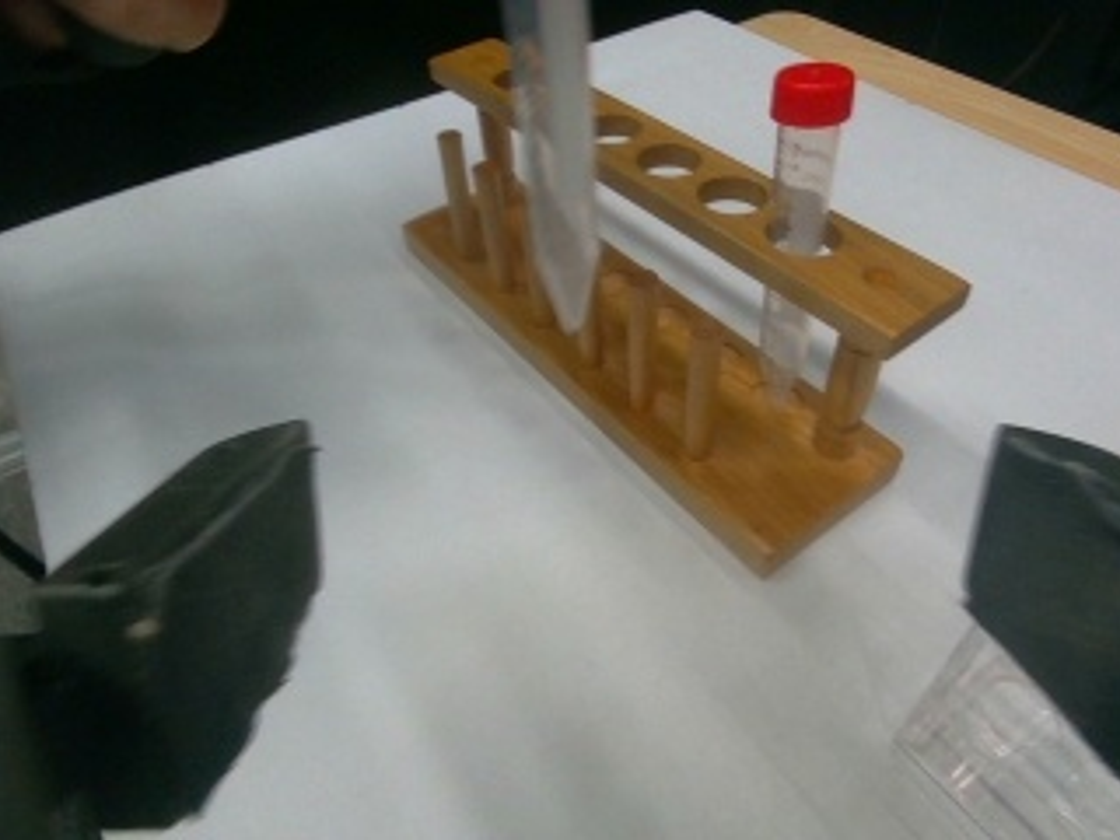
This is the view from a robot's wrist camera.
Q: Looking at this image, is the red cap at <810, 85> narrow enough for a gripper whose fingers open to 0.89 centimetres? True or false?
A: false
Q: In this photo, which way must the red cap at <810, 85> travel vertically to reach the wooden tube rack at <771, 463>: up or down?
A: down
Q: Left or right: in which direction does the wooden tube rack at <771, 463> need to move to be horizontally centred, with the camera kept still?
A: left
